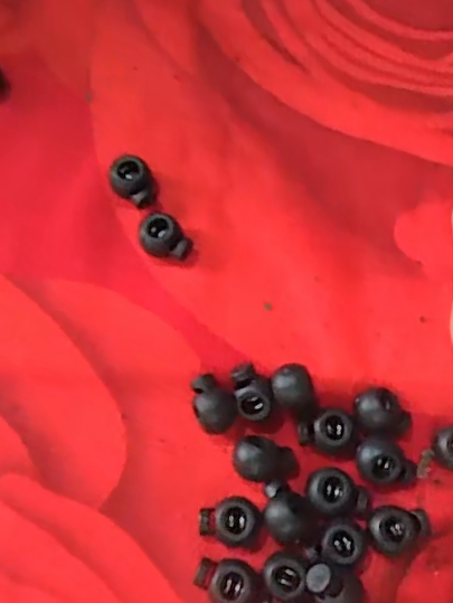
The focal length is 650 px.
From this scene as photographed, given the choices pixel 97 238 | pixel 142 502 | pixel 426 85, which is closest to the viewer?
pixel 142 502

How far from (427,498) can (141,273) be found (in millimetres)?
126

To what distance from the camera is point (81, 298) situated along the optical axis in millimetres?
231

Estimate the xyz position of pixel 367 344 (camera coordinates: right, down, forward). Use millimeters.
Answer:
(49, 15, 226)

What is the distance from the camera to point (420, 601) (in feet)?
0.66

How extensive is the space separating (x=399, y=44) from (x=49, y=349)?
0.613 feet

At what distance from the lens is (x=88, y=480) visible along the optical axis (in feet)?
0.70

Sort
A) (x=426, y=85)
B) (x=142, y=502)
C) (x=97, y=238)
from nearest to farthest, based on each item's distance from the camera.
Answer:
(x=142, y=502) → (x=97, y=238) → (x=426, y=85)

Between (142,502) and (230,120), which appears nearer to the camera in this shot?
(142,502)

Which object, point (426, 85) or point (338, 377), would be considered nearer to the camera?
point (338, 377)

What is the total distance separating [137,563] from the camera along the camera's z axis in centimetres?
20.4

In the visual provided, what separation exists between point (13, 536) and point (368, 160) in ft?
0.60

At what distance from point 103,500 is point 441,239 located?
0.15 metres

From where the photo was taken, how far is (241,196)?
0.25 meters

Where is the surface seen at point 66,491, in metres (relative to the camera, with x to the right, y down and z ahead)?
(-0.052, 0.062, 0.212)

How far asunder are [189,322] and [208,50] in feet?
0.38

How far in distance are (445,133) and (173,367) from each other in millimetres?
140

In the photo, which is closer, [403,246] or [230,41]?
[403,246]

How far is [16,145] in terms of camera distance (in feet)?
0.84

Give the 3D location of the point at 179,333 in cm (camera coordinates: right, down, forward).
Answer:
(-1.6, 1.1, 22.7)

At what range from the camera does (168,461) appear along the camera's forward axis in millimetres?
217

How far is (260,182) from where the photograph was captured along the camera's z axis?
249 millimetres

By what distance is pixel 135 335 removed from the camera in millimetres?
226
